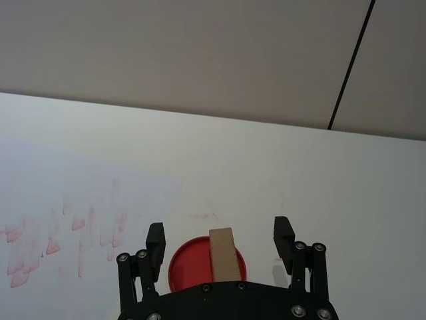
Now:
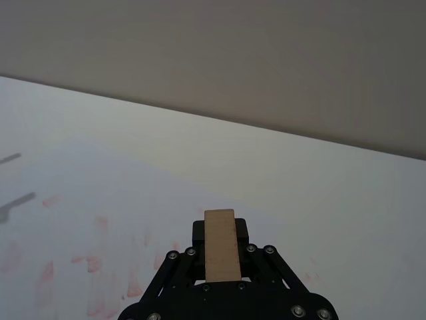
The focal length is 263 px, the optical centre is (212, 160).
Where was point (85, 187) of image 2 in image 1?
[3, 176]
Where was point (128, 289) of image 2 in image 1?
[46, 249]
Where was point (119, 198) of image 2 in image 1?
[38, 181]
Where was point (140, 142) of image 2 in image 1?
[59, 133]
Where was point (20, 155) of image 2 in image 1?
out of view
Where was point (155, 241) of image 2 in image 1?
[73, 210]
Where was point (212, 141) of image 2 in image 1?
[128, 126]
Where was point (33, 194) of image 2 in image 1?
out of view
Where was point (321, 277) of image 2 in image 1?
[212, 215]
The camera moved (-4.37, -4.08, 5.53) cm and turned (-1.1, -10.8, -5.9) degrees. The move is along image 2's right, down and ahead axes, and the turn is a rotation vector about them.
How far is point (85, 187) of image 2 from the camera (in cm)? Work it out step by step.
In image 1: (3, 176)
Lens distortion: small
Corrected for the turn = (3, 176) rotated by (1.1, 10.8, 5.9) degrees = (74, 153)
Disparity in y = 153 - 187 = -34 px
Pixels from centre = 153 - 160 = -7 px
Depth = (focal length · move down - pixels from centre · move ahead) / disparity = (263 · (-4.08) - (-7) · 5.53) / (-34) = (-1073.04 - (-38.71)) / (-34) = -1034.33 / (-34) = 30.4 cm
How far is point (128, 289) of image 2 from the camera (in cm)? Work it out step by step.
In image 1: (46, 249)
Lens distortion: small
Corrected for the turn = (46, 249) rotated by (1.1, 10.8, 5.9) degrees = (102, 222)
Disparity in y = 222 - 289 = -67 px
Pixels from centre = 222 - 160 = 62 px
Depth = (focal length · move down - pixels from centre · move ahead) / disparity = (263 · (-4.08) - 62 · 5.53) / (-67) = (-1073.04 - 342.86) / (-67) = -1415.9 / (-67) = 21.1 cm
